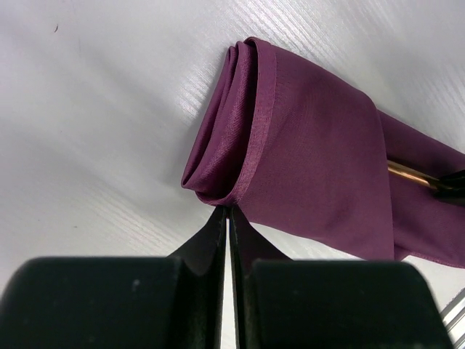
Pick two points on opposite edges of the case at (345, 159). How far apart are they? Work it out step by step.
Actual size ≈ 8.9 cm
Edges: (316, 240), (369, 97)
Apparent size = √((369 − 316)² + (240 − 97)²) = 153 px
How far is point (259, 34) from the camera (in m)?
0.151
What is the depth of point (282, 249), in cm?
19.5
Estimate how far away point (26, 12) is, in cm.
12.5
